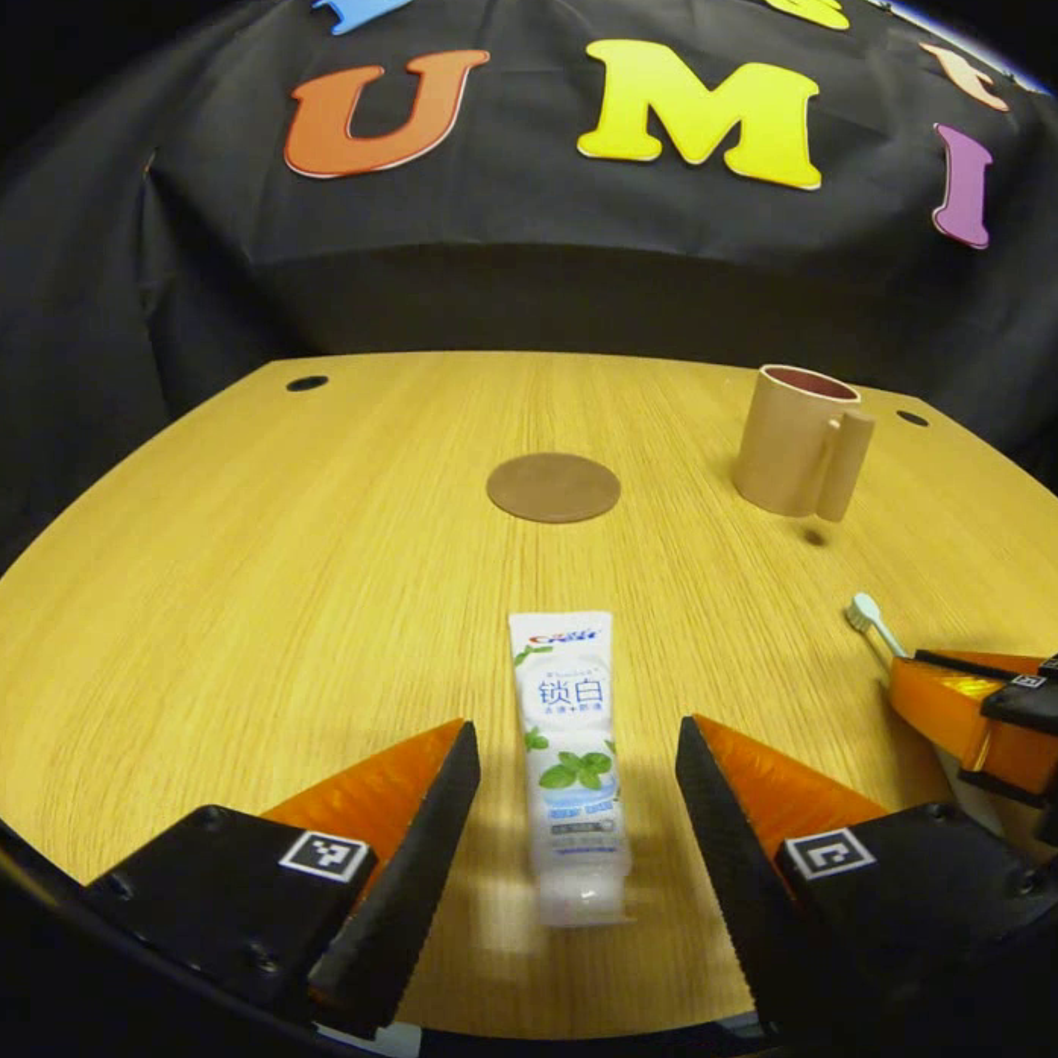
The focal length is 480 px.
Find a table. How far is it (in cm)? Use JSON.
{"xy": [226, 614], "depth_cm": 19.7}
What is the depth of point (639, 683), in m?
0.193
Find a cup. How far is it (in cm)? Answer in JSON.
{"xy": [797, 440], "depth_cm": 26.9}
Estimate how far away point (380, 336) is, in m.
0.564
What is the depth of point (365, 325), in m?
0.551
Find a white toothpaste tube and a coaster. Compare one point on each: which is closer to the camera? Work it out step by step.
White toothpaste tube: pixel (573, 767), depth ≈ 14.7 cm
Coaster: pixel (553, 489), depth ≈ 31.7 cm
Depths: 14.7 < 31.7
Answer: white toothpaste tube
